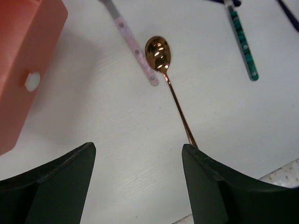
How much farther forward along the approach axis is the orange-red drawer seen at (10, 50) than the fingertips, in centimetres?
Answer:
Roughly 7.9 centimetres.
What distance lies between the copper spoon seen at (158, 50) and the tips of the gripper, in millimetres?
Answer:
Roughly 190 millimetres.
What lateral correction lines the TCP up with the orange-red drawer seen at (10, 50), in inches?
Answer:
Left: 4.5 inches.
